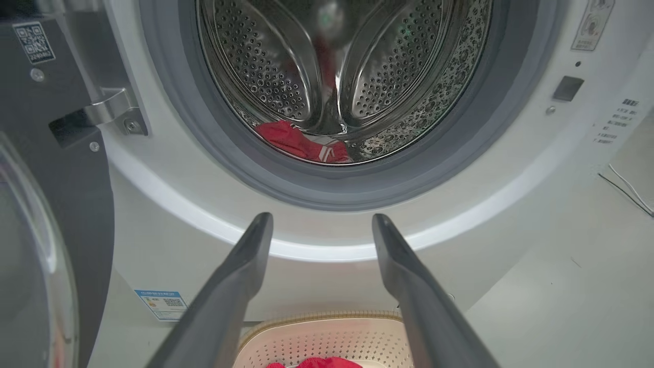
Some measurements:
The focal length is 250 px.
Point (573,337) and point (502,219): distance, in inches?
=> approx. 22.7 in
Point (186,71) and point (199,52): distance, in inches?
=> approx. 1.0 in
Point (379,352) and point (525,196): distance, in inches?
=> approx. 10.9 in
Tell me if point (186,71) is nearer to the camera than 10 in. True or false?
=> true
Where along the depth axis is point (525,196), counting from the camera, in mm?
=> approx. 258 mm
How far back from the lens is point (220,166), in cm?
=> approx. 23.7 cm
